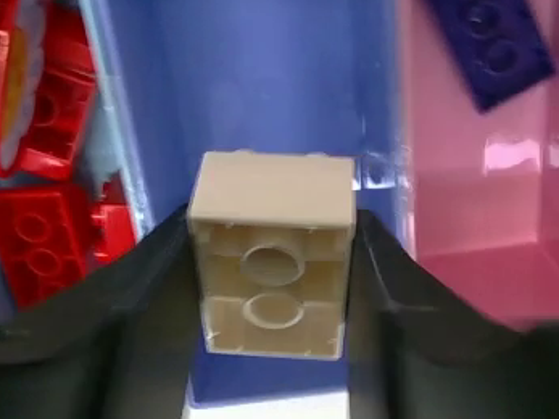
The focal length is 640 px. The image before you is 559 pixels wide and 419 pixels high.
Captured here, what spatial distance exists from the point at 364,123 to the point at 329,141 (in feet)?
0.072

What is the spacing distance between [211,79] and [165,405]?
14.4cm

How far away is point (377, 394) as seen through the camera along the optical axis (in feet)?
0.273

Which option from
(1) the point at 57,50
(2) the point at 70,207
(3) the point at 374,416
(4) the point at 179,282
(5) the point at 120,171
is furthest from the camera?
(5) the point at 120,171

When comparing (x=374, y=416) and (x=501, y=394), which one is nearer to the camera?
(x=501, y=394)

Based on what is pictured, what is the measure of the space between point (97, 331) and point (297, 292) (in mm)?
62

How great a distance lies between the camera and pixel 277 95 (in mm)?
236

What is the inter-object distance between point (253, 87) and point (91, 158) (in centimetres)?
6.9

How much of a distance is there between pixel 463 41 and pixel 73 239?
15.6 cm

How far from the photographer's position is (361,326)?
0.103m

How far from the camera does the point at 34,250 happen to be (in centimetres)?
23.5

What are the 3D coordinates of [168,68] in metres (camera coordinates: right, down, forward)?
(-0.040, -0.051, 0.226)

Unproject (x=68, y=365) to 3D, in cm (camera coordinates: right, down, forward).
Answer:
(-2.2, 1.6, 6.7)

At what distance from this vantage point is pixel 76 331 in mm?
77

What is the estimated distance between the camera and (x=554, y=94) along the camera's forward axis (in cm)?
23.2

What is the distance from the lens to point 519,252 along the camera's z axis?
0.268 m

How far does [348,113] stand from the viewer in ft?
0.787

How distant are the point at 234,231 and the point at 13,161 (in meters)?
0.103

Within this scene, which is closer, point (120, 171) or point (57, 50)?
point (57, 50)

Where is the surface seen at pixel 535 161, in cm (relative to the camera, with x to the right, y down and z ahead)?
(10.4, -1.9, 25.3)

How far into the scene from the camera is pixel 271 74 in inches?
9.12

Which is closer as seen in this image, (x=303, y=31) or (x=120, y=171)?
(x=303, y=31)

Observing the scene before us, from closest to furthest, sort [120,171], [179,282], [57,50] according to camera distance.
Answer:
[179,282] < [57,50] < [120,171]
